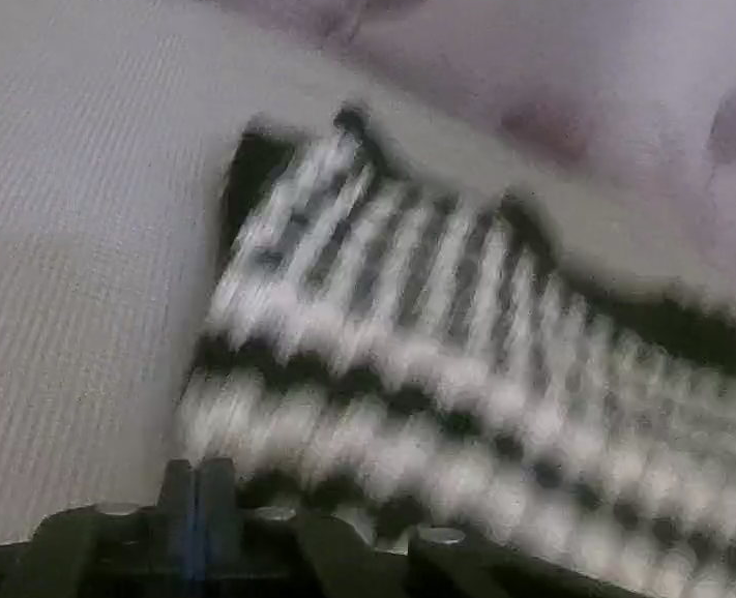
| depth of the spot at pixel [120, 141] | 29 cm. |
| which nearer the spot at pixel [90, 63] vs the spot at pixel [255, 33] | The spot at pixel [90, 63]. |
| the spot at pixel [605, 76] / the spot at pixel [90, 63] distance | 30 cm. |
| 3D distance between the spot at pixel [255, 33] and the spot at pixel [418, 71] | 10 cm. |
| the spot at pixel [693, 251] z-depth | 55 cm. |
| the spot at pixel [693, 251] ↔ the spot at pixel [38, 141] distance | 47 cm. |
